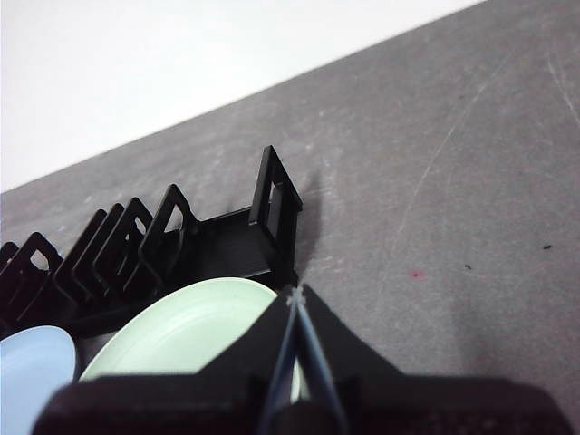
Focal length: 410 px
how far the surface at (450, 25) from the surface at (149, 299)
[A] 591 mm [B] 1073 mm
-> [A] 591 mm
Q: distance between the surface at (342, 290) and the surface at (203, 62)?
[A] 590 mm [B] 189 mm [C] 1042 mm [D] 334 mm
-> [A] 590 mm
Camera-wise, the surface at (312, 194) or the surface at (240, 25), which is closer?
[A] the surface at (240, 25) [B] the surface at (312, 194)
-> [B] the surface at (312, 194)
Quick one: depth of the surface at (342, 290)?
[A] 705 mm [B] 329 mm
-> [B] 329 mm
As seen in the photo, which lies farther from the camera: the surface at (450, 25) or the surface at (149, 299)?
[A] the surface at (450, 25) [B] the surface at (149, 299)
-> [A] the surface at (450, 25)
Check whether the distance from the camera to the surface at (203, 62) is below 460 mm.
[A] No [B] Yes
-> [A] No
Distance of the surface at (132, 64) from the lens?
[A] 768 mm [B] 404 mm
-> [A] 768 mm
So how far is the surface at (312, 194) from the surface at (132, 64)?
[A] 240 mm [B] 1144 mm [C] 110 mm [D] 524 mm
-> [D] 524 mm
